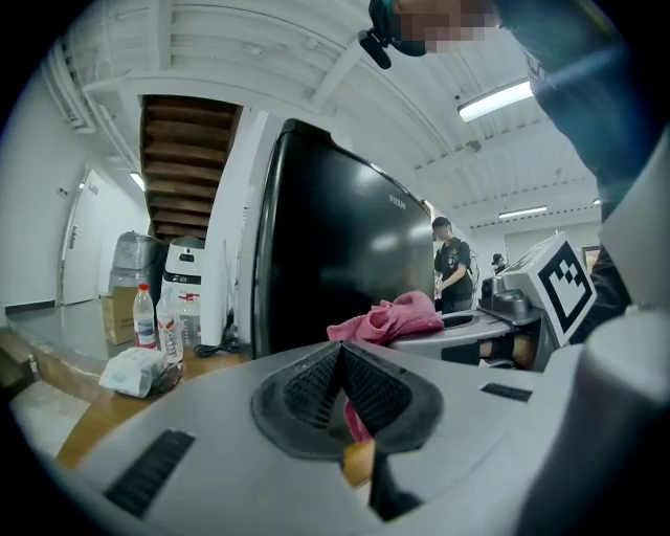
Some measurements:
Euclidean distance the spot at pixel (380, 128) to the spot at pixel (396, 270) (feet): 7
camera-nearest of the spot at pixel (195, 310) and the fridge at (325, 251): fridge at (325, 251)
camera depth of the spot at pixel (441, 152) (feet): 6
